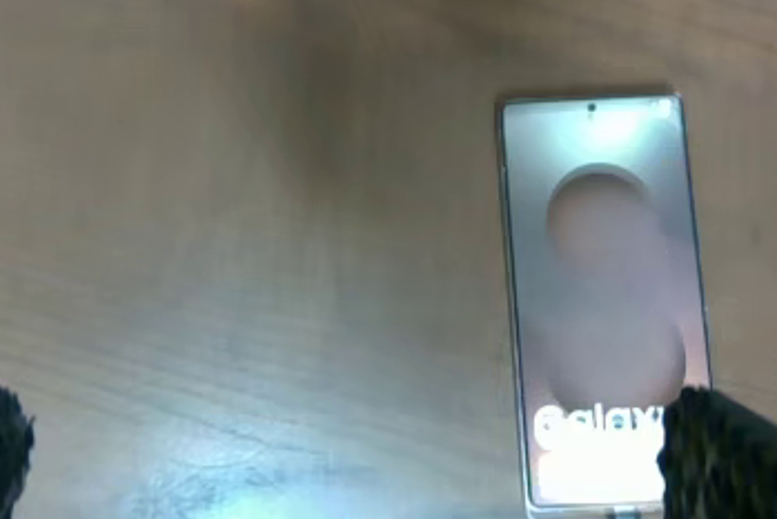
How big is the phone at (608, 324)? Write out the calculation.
True span ≈ 16.2 cm
Endpoints: (592, 99), (622, 510)
Span in pixels = sqrt((622 - 592)^2 + (510 - 99)^2) = 412 px
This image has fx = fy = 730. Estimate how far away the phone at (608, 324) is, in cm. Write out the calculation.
Distance = focal length * true span / span in pixels = 730 * 16.2 / 412 = 28.7 cm
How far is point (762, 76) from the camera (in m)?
0.310
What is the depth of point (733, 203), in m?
0.302
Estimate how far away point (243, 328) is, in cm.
29.4
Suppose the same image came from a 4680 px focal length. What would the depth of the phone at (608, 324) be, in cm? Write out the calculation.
Distance = focal length * true span / span in pixels = 4680 * 16.2 / 412 = 184.0 cm
